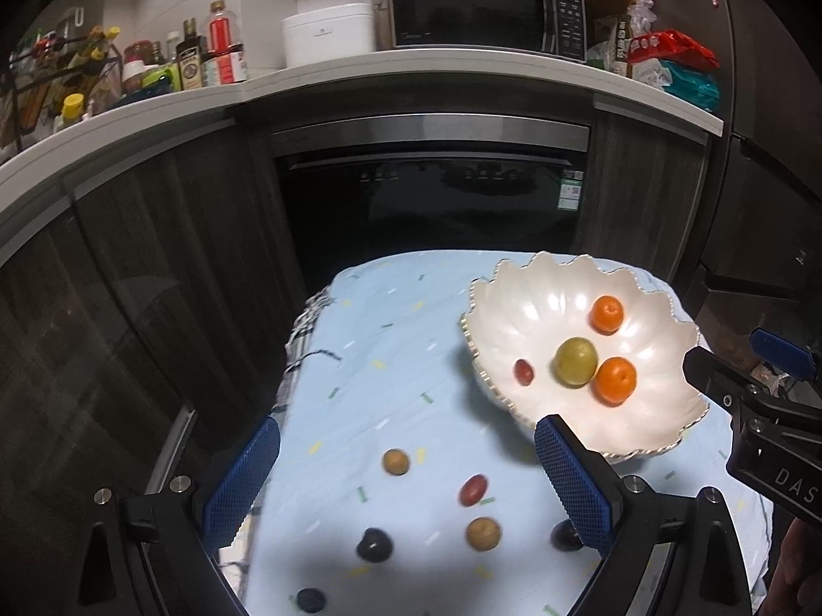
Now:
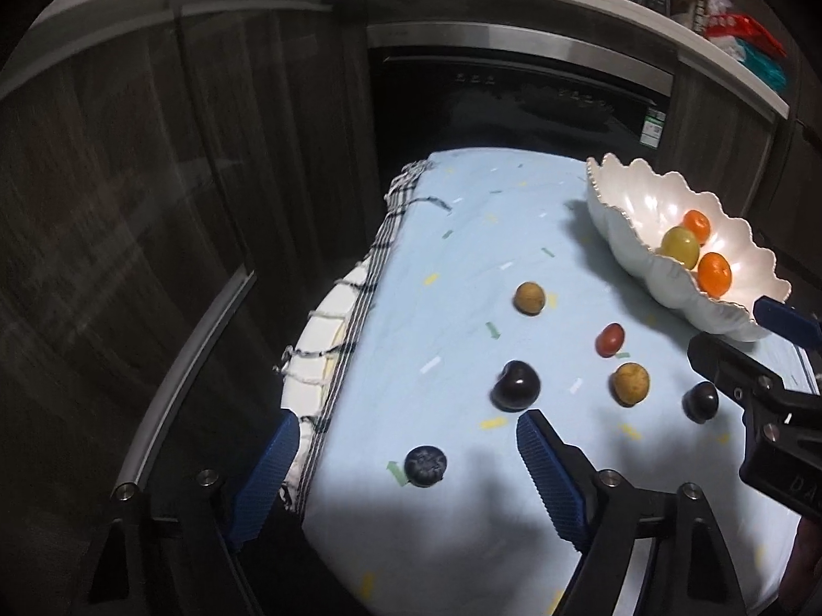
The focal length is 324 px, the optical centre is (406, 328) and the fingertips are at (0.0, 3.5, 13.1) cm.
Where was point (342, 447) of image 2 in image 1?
[258, 585]
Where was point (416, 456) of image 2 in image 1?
[303, 595]
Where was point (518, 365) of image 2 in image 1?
[373, 532]
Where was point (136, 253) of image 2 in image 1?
[81, 415]
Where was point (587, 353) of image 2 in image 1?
[448, 506]
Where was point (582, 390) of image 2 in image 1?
[438, 541]
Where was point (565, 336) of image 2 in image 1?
[428, 492]
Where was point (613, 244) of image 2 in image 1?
[482, 388]
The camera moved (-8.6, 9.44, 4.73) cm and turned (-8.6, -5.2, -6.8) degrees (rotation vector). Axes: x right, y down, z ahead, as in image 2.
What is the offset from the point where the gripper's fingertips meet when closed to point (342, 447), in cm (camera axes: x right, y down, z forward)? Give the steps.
Match in image 1: (258, 585)
Lens distortion: too large to triangulate
Estimated depth ~ 16.3 cm
Right of the camera ~ -3.4 cm
Down from the camera ~ 6.4 cm
From the fingertips = (right, down, depth) - fingertips = (-3.4, 6.4, 16.3) - (0.0, 3.5, 13.1) = (-3.4, 2.9, 3.2) cm
Between the fingers? no
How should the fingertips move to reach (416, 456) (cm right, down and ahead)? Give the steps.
Match in image 1: (303, 595)
Lens distortion: too large to triangulate
Estimated depth ~ 15.2 cm
Right of the camera ~ 0.5 cm
Down from the camera ~ 6.4 cm
From the fingertips = (right, down, depth) - fingertips = (0.5, 6.4, 15.2) - (0.0, 3.5, 13.1) = (0.5, 2.9, 2.1) cm
Between the fingers? no
